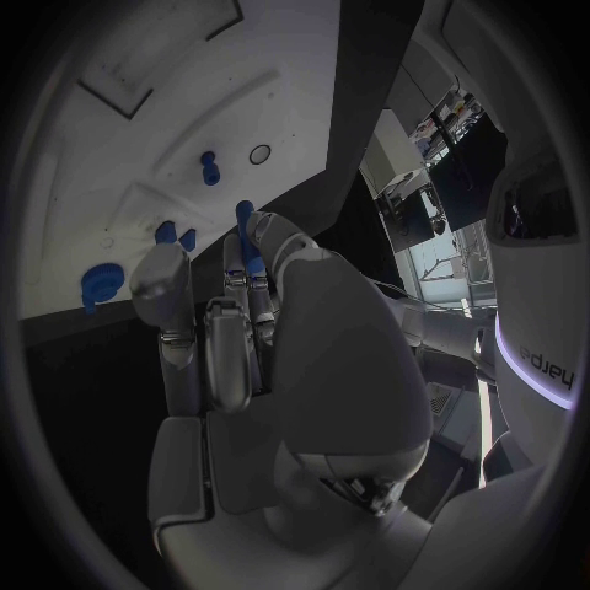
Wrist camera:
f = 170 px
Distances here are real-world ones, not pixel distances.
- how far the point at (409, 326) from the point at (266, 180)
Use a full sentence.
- A string stretched from the point at (409, 326) to the point at (266, 180) would measure 0.482 meters.
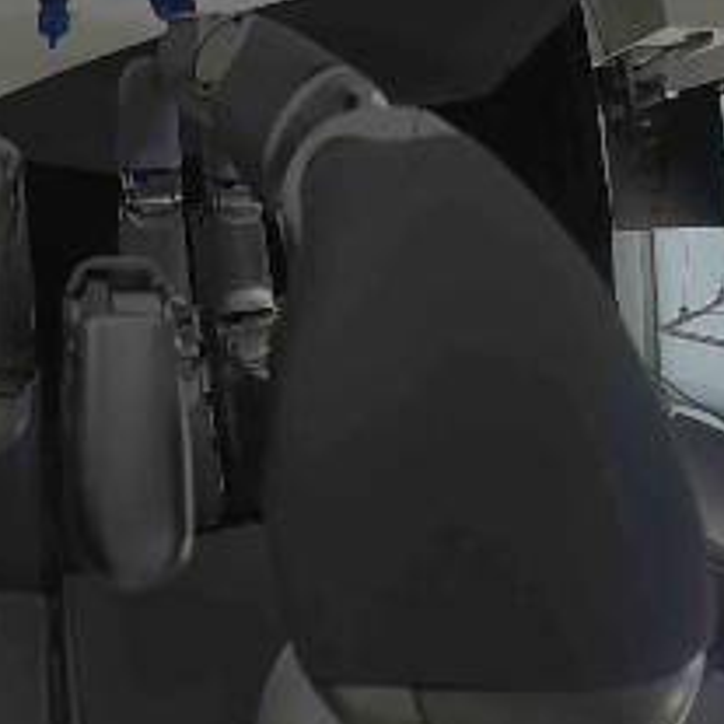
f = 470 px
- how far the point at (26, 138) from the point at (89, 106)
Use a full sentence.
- A string stretched from the point at (26, 138) to the point at (89, 106) would measure 0.089 meters.
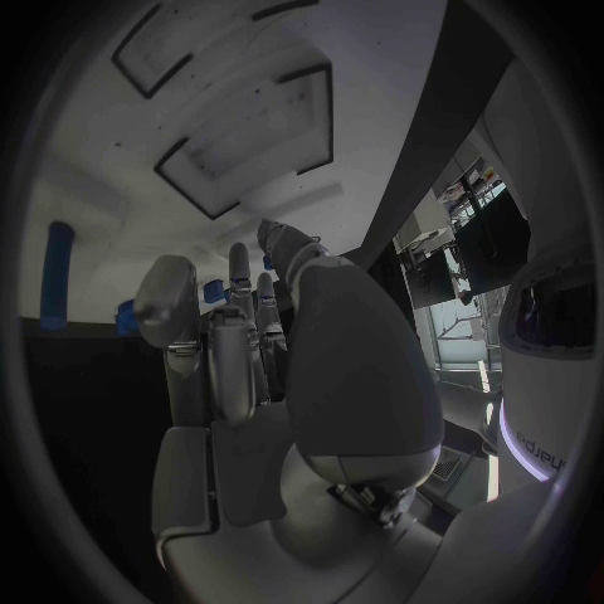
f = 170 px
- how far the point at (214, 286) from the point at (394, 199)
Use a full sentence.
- A string stretched from the point at (214, 286) to the point at (394, 199) would measure 0.219 meters.
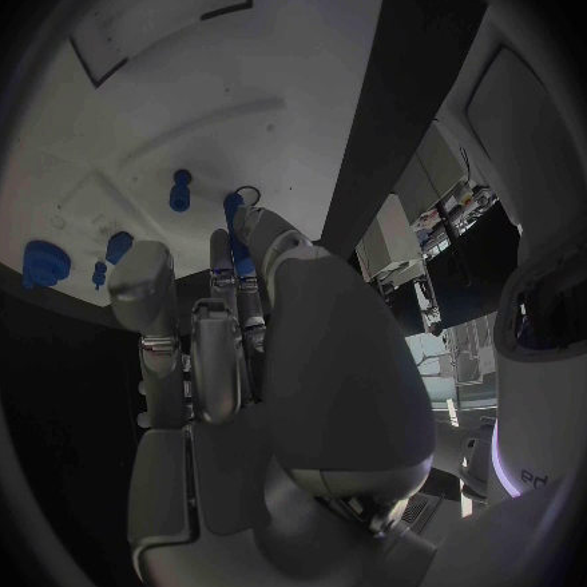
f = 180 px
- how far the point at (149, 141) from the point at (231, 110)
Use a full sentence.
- A string stretched from the point at (149, 141) to the point at (231, 110) would measure 0.051 meters.
